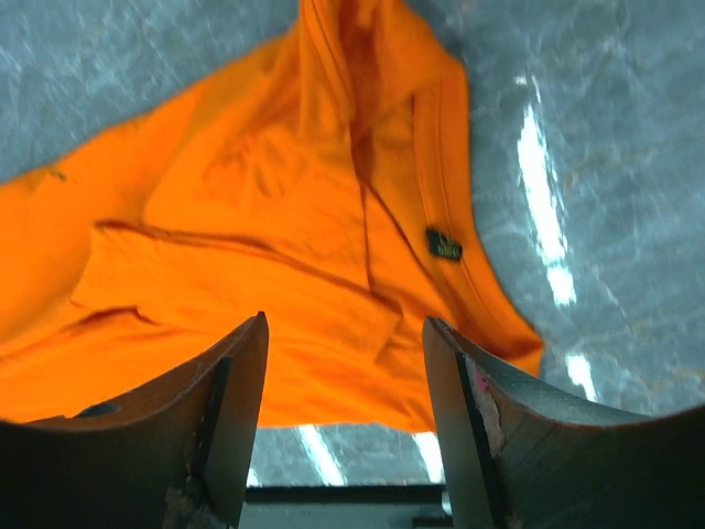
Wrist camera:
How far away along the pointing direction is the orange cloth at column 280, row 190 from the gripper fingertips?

7.8 centimeters

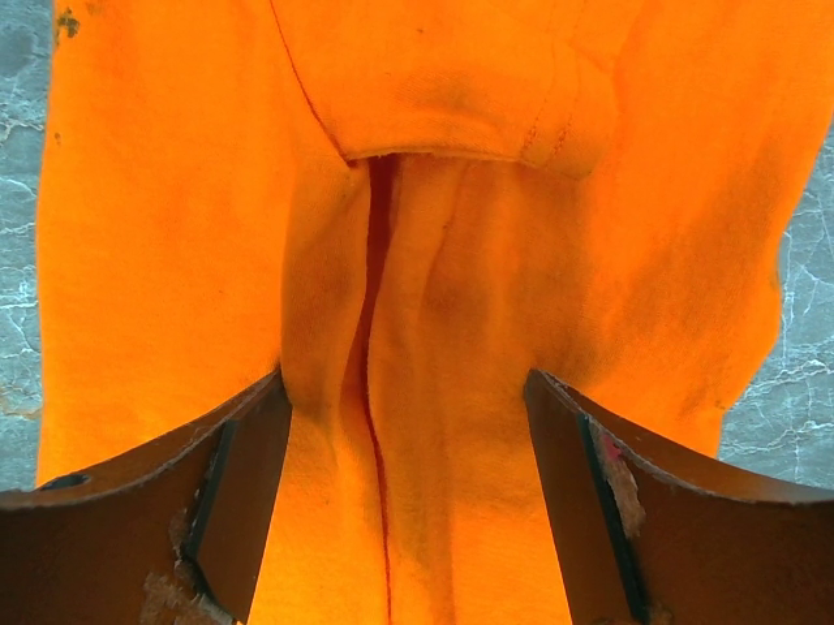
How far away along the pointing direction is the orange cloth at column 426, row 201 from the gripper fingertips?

2.7 centimeters

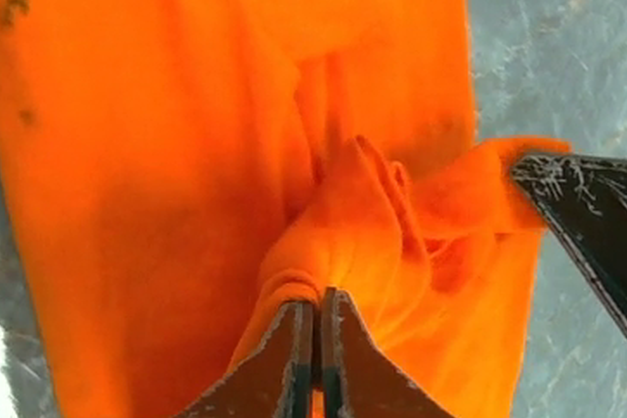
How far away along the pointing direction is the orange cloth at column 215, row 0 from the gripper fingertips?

9.1 centimeters

